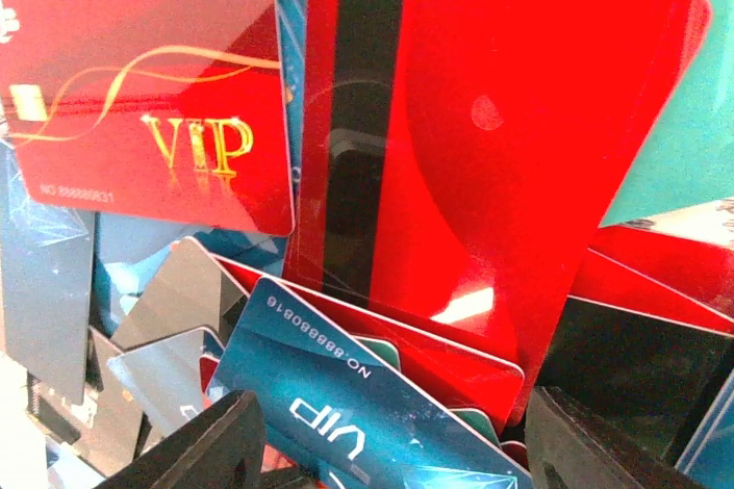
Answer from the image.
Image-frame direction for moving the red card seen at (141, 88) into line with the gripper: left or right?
Right.
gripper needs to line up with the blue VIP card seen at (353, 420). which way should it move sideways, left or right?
Left.
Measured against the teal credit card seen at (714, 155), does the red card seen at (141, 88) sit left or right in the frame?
Left.
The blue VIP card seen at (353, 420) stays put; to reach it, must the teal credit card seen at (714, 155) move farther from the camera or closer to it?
Farther.
